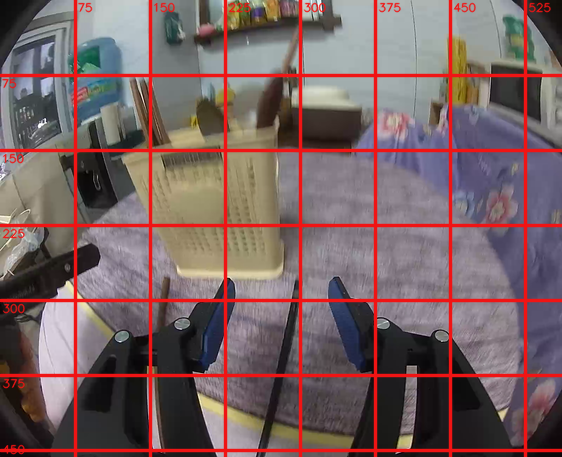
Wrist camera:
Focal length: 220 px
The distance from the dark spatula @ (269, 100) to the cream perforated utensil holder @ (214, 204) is 0.095 m.
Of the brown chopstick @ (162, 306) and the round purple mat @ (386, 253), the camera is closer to the brown chopstick.
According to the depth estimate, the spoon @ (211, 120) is 0.183 m from the camera.
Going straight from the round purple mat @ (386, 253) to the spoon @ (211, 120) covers 0.251 m.
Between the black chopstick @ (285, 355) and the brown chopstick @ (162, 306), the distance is 0.143 m.
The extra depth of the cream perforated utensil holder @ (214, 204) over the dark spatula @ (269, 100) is 0.050 m.
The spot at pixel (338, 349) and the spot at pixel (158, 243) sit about 0.282 m from each other.
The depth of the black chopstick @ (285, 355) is 0.163 m.
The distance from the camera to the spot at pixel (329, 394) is 0.130 m.
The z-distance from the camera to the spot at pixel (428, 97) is 0.784 m.
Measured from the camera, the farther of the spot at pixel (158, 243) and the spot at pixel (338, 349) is the spot at pixel (158, 243).
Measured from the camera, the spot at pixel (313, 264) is 0.247 m away.
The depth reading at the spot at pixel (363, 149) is 0.627 m.
